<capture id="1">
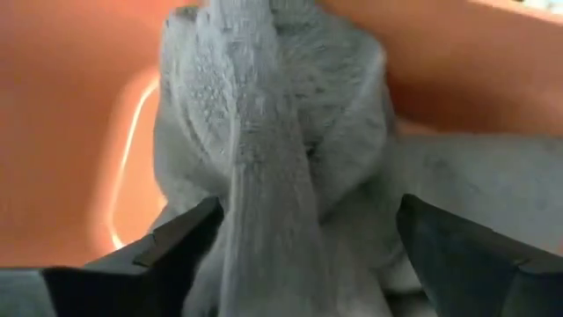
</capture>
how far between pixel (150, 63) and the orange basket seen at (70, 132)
roughly 0.064m

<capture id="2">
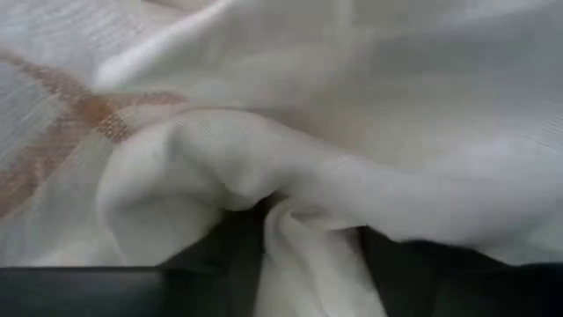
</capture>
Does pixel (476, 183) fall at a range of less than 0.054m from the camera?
no

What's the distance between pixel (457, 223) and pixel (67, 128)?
roughly 0.121m

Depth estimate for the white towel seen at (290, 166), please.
roughly 0.081m

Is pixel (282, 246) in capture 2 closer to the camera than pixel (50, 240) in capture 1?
yes

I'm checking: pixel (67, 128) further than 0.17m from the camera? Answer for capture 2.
no

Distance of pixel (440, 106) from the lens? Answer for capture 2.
roughly 0.086m

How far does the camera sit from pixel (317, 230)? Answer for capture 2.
roughly 0.090m

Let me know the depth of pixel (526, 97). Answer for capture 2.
roughly 0.082m

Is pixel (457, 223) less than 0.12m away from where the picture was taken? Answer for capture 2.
yes

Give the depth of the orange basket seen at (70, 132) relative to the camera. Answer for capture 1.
roughly 0.171m

